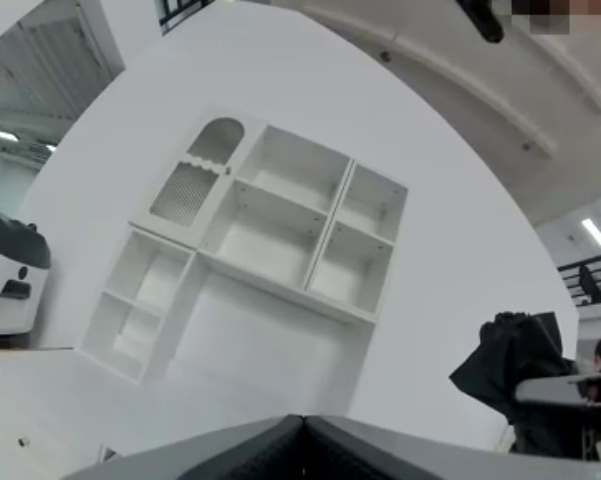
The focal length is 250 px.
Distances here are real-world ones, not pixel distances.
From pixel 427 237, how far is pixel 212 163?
45.51 inches

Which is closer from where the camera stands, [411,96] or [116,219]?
[116,219]

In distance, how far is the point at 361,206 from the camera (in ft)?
4.320

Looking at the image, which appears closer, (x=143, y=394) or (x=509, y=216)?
(x=143, y=394)

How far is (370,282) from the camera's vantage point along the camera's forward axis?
105.9 cm

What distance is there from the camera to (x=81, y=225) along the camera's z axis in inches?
41.76

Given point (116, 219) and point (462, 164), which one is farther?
point (462, 164)

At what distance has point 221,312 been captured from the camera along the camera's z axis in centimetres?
101.3

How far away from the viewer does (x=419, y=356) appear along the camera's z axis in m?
1.089

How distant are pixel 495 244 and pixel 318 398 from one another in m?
1.497

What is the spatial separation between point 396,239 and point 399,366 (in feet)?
2.035

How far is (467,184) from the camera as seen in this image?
62.18 inches

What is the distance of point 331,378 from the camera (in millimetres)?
976

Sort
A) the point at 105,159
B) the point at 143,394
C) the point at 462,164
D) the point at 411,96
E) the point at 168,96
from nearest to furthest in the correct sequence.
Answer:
the point at 143,394
the point at 105,159
the point at 168,96
the point at 462,164
the point at 411,96

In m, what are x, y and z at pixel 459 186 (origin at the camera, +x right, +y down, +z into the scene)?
(1.057, -0.399, 1.551)

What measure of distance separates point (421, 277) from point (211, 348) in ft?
3.605

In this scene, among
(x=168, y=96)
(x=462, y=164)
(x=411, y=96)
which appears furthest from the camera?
(x=411, y=96)

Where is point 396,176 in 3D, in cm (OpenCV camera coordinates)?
(56.3, -39.2, 145.9)

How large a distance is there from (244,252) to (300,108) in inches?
39.24

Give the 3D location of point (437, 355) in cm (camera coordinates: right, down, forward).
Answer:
(72.4, 57.2, 110.7)

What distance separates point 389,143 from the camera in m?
1.553

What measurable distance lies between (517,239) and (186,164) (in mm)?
2110

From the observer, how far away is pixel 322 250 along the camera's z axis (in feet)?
3.001
